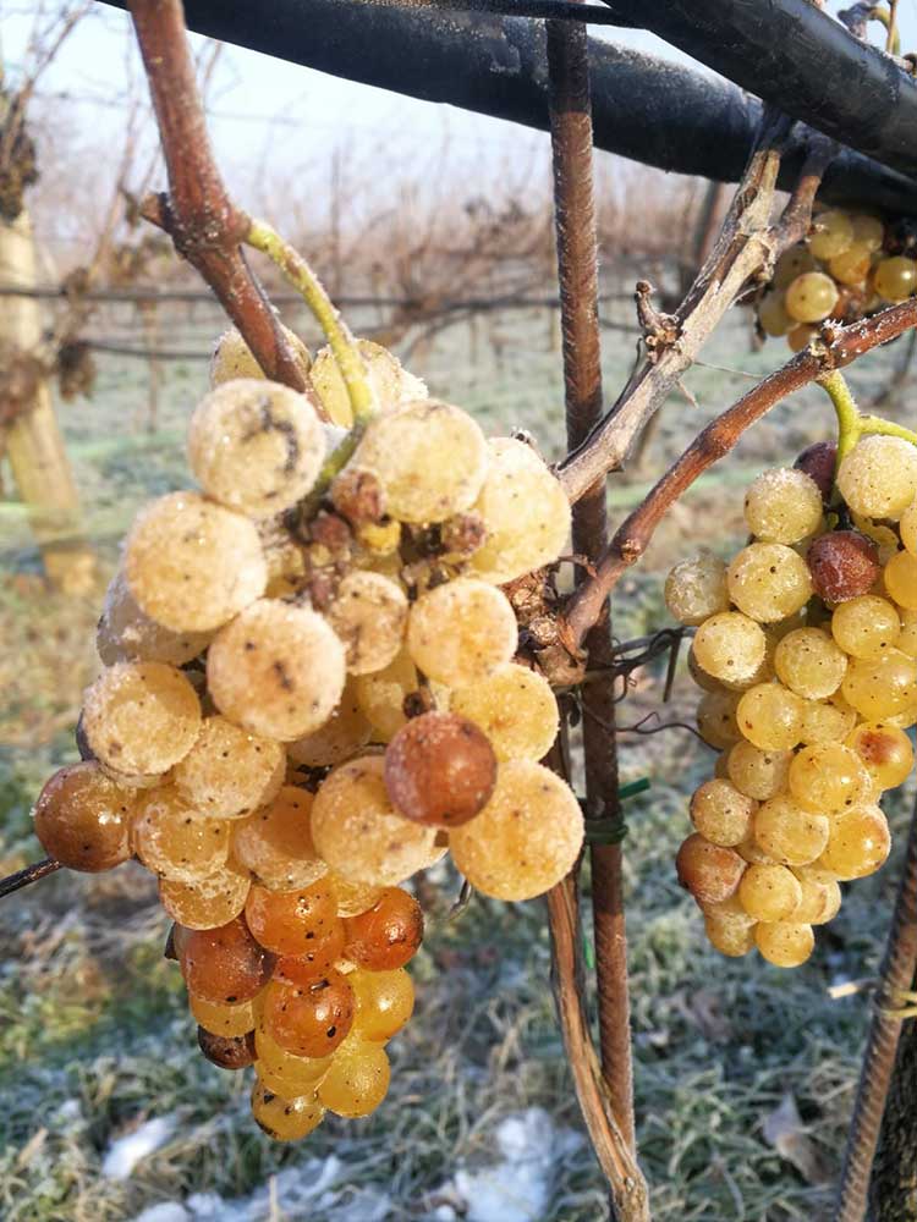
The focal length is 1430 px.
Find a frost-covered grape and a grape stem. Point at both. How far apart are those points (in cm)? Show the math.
Frost-covered grape: pixel (521, 835), depth ≈ 16.3 cm
Grape stem: pixel (320, 315), depth ≈ 15.6 cm
Gap across the image ≈ 6.2 cm
Depth gap = 16.3 - 15.6 = 0.7 cm
Total distance = √(gap across the image² + depth gap²) = √(6.2² + 0.7²) = 6.2 cm
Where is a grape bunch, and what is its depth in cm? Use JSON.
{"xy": [322, 716], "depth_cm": 15.4}
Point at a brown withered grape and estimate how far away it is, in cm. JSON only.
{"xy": [440, 770], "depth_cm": 15.2}
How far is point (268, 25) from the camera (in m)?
0.21
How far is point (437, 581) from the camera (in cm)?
16.4
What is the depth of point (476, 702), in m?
0.17
